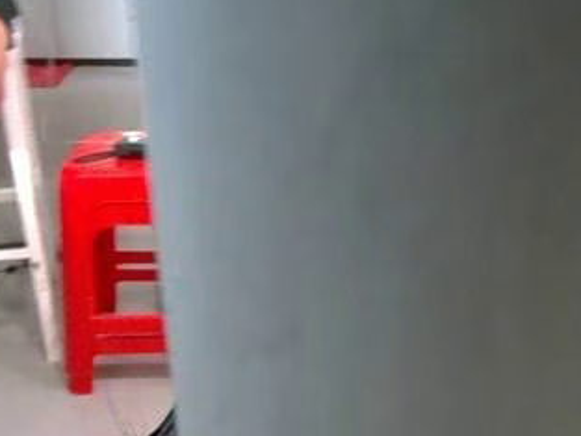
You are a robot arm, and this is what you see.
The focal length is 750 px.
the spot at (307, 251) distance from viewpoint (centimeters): 4.5
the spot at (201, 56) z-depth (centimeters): 4.6
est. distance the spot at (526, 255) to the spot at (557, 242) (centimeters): 0.2
